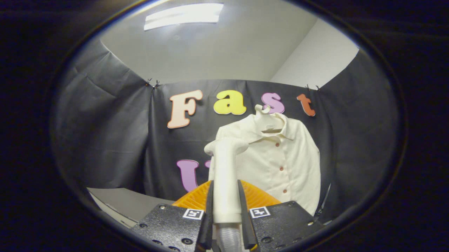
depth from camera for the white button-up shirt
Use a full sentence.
The range from the camera to the white button-up shirt is 13.8 inches.
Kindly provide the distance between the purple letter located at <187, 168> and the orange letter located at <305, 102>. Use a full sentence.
The real-world distance between the purple letter located at <187, 168> and the orange letter located at <305, 102> is approximately 47.7 inches.
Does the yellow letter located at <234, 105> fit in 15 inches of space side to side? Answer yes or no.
Yes
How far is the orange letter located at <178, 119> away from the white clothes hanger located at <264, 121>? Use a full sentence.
The distance from the orange letter located at <178, 119> to the white clothes hanger located at <264, 121> is 22.8 inches.
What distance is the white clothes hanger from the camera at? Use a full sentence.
The estimated depth of the white clothes hanger from the camera is 17.4 inches.
